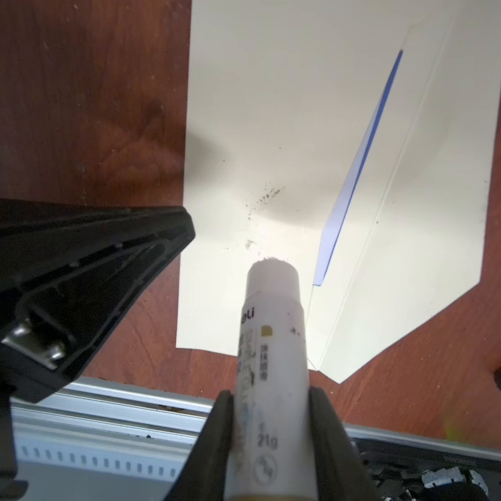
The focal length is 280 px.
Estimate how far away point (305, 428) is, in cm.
7.9
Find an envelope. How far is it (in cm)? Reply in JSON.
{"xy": [299, 70], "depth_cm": 13.0}
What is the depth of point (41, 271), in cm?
8.7
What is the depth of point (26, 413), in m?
0.258
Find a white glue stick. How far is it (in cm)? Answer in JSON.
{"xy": [272, 456], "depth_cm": 6.9}
